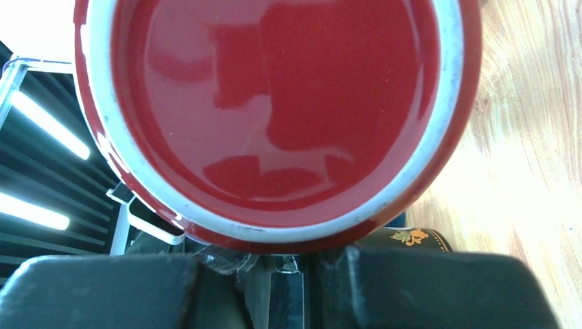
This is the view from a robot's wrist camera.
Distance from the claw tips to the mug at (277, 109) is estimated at 0.078 m.
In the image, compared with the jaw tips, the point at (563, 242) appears lower.
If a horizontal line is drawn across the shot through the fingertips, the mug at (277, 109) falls above it.
